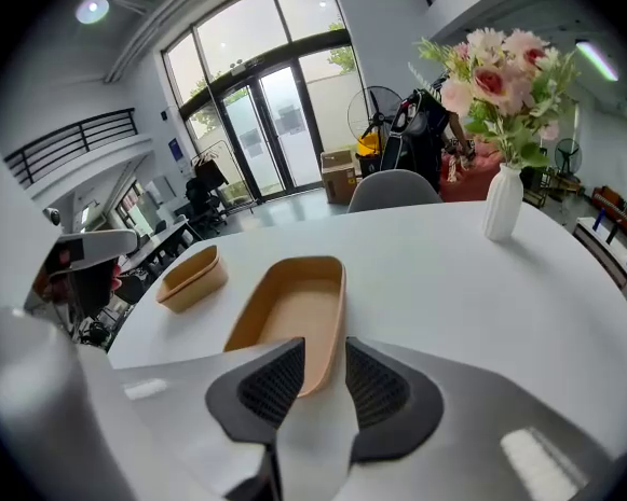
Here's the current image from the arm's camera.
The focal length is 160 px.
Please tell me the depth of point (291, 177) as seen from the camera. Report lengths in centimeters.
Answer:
317.2 cm
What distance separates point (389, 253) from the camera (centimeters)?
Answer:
25.7 cm
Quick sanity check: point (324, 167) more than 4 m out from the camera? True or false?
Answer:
false
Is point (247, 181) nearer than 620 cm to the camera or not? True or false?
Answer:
true
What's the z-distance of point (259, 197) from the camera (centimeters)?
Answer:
353.4 cm
